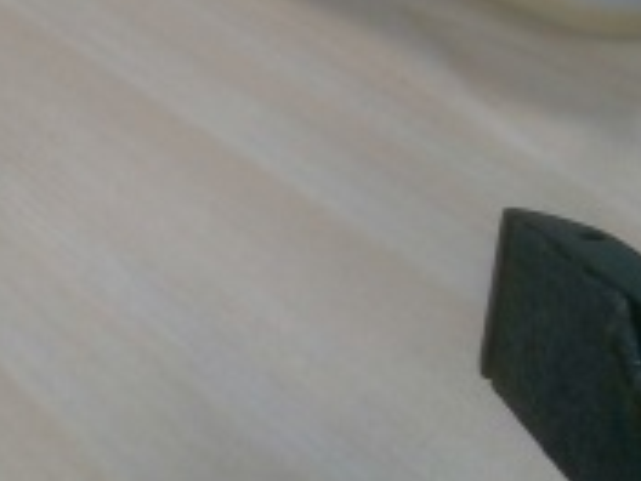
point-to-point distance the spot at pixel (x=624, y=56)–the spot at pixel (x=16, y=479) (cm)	18.2
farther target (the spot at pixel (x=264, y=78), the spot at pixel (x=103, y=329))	spot at pixel (x=264, y=78)
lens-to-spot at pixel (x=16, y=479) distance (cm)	15.8
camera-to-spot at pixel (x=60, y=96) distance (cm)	21.4
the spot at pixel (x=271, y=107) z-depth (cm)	21.2
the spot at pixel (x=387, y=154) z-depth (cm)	20.5
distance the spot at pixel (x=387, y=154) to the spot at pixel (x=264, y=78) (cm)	4.1
